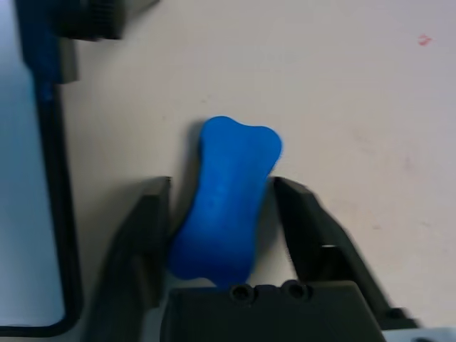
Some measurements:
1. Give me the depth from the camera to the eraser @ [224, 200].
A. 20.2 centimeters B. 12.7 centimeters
B.
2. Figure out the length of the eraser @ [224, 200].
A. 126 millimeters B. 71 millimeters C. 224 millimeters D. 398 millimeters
B.
